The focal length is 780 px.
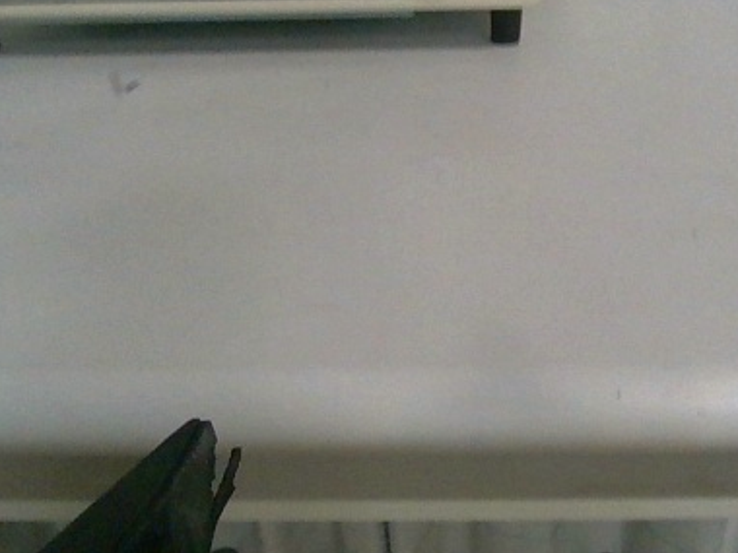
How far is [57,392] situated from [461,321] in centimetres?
13.1

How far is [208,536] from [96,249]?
23.4 centimetres

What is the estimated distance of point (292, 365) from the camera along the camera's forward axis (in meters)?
0.251

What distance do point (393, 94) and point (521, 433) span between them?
0.739ft

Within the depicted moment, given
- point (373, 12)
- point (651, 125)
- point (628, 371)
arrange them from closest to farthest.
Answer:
point (628, 371) < point (651, 125) < point (373, 12)

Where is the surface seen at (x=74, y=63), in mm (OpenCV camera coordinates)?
(-172, -126, 465)

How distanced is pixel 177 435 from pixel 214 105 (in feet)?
1.107

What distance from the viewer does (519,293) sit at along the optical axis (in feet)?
0.891

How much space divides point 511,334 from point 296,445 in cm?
7.8

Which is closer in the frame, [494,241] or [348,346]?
[348,346]

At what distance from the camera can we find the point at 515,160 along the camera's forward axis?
0.349 metres

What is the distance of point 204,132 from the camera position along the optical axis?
385 mm

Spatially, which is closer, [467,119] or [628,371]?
[628,371]

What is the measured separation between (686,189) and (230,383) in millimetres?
208

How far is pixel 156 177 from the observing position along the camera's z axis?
0.359m

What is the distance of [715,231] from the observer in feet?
0.964

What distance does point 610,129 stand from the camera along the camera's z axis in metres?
0.371

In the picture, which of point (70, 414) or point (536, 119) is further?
point (536, 119)

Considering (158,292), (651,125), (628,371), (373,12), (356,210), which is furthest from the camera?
(373,12)

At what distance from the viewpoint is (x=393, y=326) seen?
0.856 feet

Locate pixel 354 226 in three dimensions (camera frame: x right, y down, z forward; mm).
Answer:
(-5, -21, 317)

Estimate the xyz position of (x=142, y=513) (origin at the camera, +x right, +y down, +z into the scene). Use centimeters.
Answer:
(-2.3, 2.5, 8.3)

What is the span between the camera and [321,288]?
28.2 centimetres
